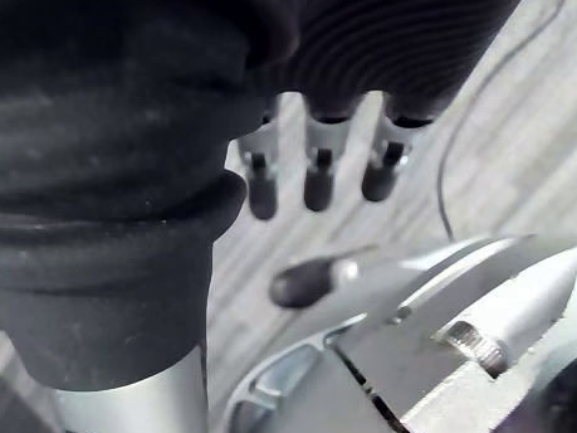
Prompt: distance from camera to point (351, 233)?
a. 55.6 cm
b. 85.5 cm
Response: a

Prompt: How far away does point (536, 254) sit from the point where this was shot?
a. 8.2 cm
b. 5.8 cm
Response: a

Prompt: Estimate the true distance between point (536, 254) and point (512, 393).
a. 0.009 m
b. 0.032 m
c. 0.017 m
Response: b

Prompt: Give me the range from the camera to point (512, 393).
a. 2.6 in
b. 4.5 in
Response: a

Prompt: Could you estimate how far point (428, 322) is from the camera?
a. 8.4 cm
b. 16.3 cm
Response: a

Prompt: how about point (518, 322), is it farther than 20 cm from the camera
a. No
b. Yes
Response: a

